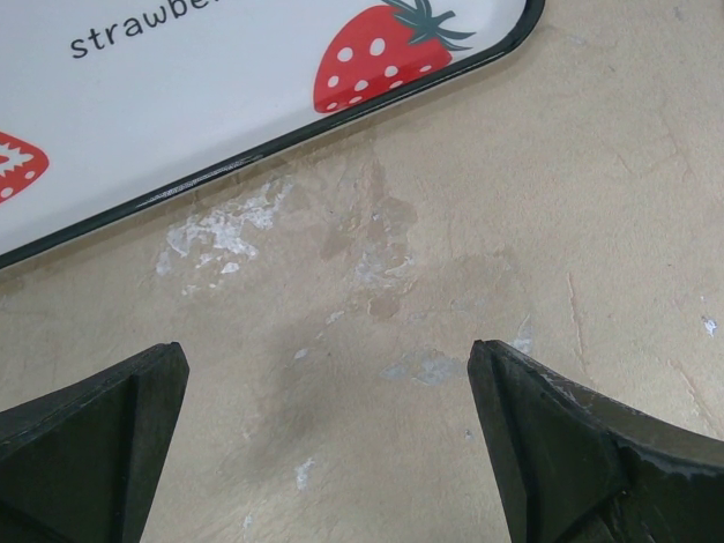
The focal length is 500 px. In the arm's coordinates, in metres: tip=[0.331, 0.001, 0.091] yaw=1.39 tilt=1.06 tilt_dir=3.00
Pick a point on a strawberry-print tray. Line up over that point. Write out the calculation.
Strawberry-print tray: at (60, 103)
Spot straight below the gripper: (350, 365)
Gap right in the picture ≈ -0.148 m
Gap up in the picture ≈ 0.132 m
Picture right, in the arm's axes = (cos(yaw), sin(yaw)) = (cos(1.39), sin(1.39)) = (0.180, 0.984)
Picture up, in the arm's axes = (-sin(yaw), cos(yaw)) = (-0.984, 0.180)
Move = gap right × picture right + gap up × picture up = -0.148 × (0.180, 0.984) + 0.132 × (-0.984, 0.180) = (-0.157, -0.122) m
Target = tip + move = (0.331, 0.001) + (-0.157, -0.122) = (0.174, -0.121) m
Length of the move = √((-0.157)² + (-0.122)²) = 0.199 m
Lined up to begin with (within 0.02 m)? 0.199 ≥ 0.02, so no
